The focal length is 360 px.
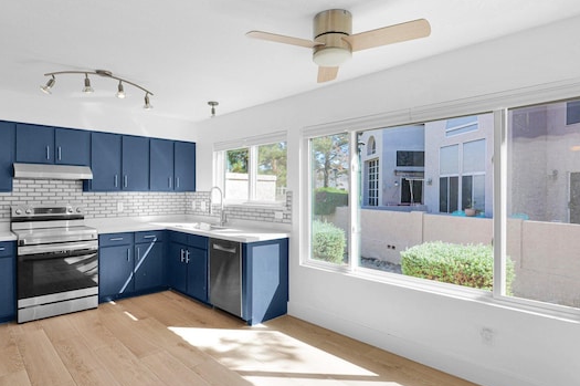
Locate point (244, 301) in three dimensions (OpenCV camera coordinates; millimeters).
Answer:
(-462, 1092, 3630)

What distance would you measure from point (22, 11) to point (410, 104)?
279 cm

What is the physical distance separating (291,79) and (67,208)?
3204 mm

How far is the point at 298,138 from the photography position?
3.97 meters

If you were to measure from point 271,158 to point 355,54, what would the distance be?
190cm

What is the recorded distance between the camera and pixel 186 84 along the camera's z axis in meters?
3.60

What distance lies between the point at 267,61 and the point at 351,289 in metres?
2.18

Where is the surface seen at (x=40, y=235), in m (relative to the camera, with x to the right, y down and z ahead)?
(-2.64, 0.44, 3.69)

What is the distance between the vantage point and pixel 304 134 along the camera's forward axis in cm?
389

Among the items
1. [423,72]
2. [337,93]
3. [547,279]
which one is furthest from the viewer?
[337,93]

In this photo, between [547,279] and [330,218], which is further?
[330,218]

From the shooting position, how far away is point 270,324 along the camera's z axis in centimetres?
372

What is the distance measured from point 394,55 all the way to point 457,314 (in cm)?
202

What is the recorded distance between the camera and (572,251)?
2.41m

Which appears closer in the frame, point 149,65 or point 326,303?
point 149,65

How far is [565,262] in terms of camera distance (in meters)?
2.43

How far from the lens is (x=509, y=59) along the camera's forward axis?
2525 mm

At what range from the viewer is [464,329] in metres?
2.74

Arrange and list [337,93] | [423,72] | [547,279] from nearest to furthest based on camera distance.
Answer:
[547,279] < [423,72] < [337,93]

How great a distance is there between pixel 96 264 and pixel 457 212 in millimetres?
3822

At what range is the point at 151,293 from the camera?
4646 millimetres

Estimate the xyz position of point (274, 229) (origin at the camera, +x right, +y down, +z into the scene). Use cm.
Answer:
(-19, 43, 423)

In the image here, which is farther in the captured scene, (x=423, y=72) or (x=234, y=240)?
(x=234, y=240)
